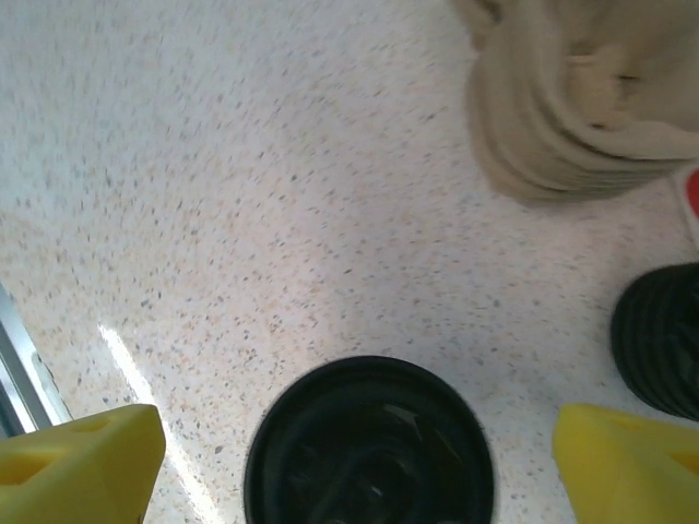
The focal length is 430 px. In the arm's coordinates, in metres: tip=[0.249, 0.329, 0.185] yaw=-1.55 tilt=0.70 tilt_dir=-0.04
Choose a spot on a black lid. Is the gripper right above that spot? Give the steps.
Black lid: pixel (369, 442)
Where the gripper would land: (348, 406)
Error right in the picture: about 0.007 m
Error up in the picture: about -0.011 m
Picture right, in the arm's axes = (cos(yaw), sin(yaw)) = (cos(-1.55), sin(-1.55)) = (0.021, -1.000)
Picture up, in the arm's axes = (-sin(yaw), cos(yaw)) = (1.000, 0.021)
Move = error right * picture right + error up * picture up = 0.007 * (0.021, -1.000) + (-0.011) * (1.000, 0.021) = (-0.011, -0.007) m
New position = tip + move = (0.249, 0.329) + (-0.011, -0.007) = (0.238, 0.322) m
Distance to move = sqrt((-0.011)^2 + (-0.007)^2) = 0.013 m
Lined up (within 0.02 m)? 0.013 < 0.02, so yes
